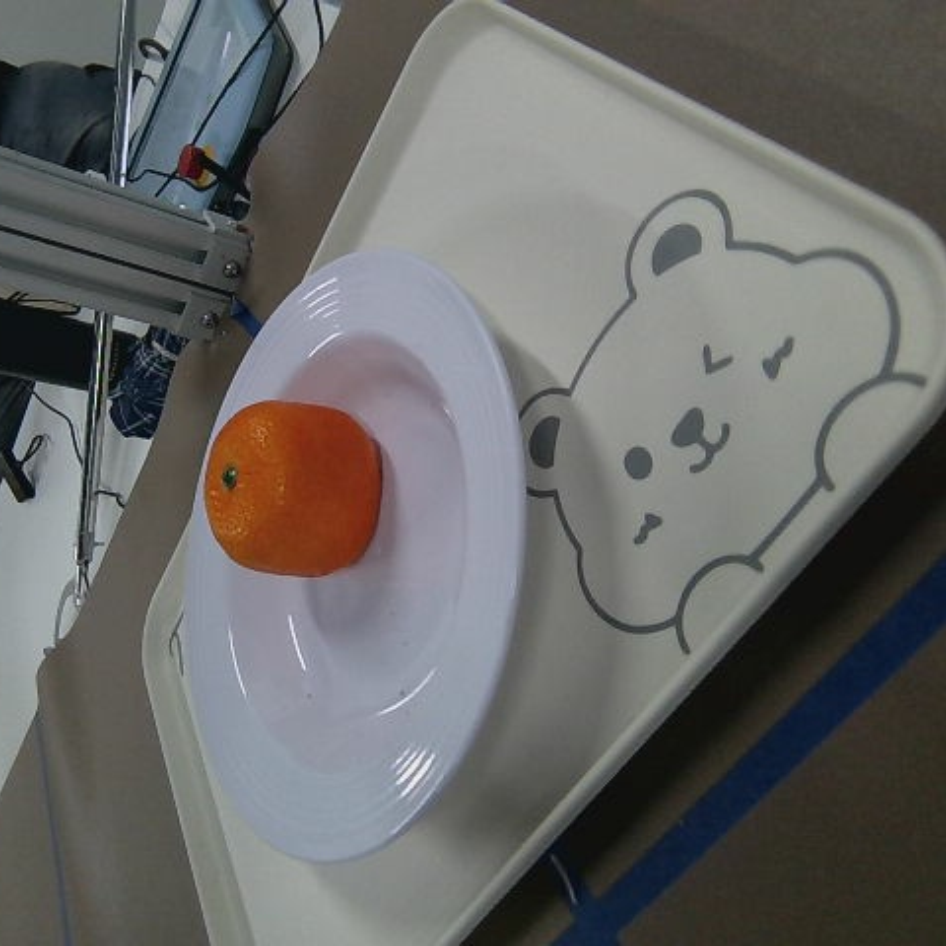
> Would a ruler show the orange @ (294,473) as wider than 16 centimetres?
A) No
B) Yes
A) No
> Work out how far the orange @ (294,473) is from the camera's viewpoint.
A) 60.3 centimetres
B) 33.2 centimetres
B) 33.2 centimetres
